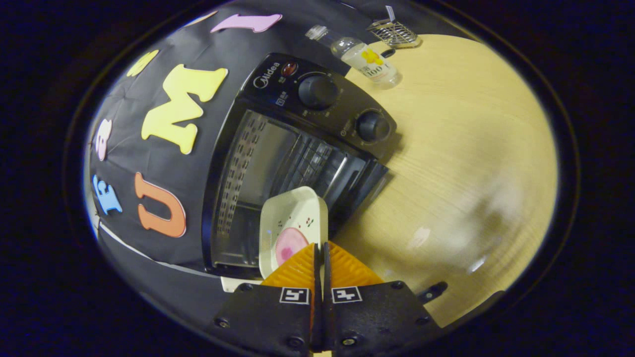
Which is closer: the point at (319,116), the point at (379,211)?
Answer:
The point at (319,116).
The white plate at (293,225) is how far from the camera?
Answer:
0.194 m.
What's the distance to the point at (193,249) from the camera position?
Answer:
0.562 m.
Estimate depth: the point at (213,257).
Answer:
0.169 m.
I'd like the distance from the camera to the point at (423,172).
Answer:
0.155 m.
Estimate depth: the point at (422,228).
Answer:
0.136 m.
